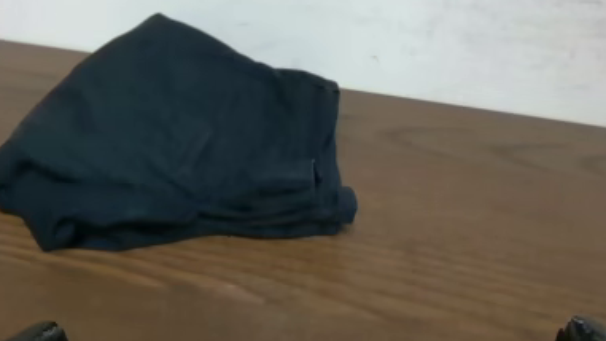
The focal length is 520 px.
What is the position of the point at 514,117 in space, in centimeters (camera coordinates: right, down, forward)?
(25.1, -6.3, 60.6)

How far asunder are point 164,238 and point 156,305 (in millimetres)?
55

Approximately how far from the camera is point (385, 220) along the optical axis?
1.333ft

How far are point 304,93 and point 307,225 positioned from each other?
16.5 centimetres

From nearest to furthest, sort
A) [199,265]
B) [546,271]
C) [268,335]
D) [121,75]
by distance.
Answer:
[268,335] → [199,265] → [546,271] → [121,75]

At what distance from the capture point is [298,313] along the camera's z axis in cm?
31.8

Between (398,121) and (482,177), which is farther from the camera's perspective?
(398,121)

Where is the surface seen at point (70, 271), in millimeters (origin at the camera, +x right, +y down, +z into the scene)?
(-146, 63, 327)

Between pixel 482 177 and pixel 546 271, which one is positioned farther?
pixel 482 177

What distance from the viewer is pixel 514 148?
53.4 cm

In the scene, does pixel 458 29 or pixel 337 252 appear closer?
pixel 337 252

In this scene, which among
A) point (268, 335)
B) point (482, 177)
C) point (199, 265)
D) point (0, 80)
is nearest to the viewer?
point (268, 335)

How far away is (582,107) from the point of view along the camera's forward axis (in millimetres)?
600

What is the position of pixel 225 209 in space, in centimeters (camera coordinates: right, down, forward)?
(-5.4, 2.7, 35.8)

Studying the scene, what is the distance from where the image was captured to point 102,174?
35.2 centimetres

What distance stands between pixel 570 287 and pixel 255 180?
0.776 ft

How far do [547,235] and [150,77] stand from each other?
0.36 meters

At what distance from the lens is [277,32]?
23.23 inches

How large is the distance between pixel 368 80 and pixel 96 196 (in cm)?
36.4

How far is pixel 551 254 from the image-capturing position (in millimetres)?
394

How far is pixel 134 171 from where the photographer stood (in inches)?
14.17

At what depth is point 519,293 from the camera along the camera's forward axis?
13.87 inches

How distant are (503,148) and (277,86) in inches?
9.54
